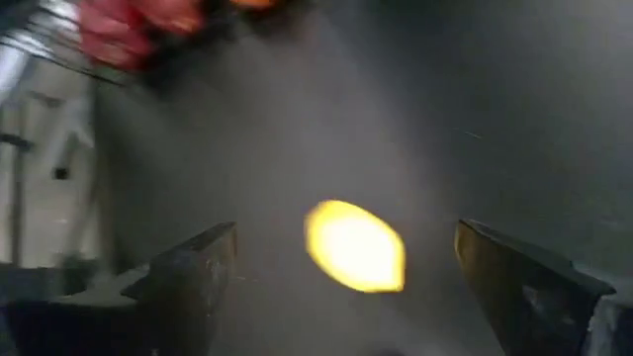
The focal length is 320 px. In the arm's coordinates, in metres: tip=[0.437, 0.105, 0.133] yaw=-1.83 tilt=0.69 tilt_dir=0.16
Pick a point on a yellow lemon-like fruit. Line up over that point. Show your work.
Yellow lemon-like fruit: at (354, 245)
Going straight down, the gripper lands at: (388, 248)
Offset right in the picture ≈ -0.021 m
Offset up in the picture ≈ 0.003 m
Picture right, in the arm's axes = (cos(yaw), sin(yaw)) = (cos(-1.83), sin(-1.83)) = (-0.256, -0.967)
Picture up, in the arm's axes = (-sin(yaw), cos(yaw)) = (0.967, -0.256)
Move = offset right × picture right + offset up × picture up = -0.021 × (-0.256, -0.967) + 0.003 × (0.967, -0.256) = (0.008, 0.020) m
Target = tip + move = (0.437, 0.105) + (0.008, 0.020) = (0.445, 0.125) m
Distance to move = √(0.008² + 0.020²) = 0.022 m
Lined up before moving (within 0.02 m)? 0.022 ≥ 0.02, so no
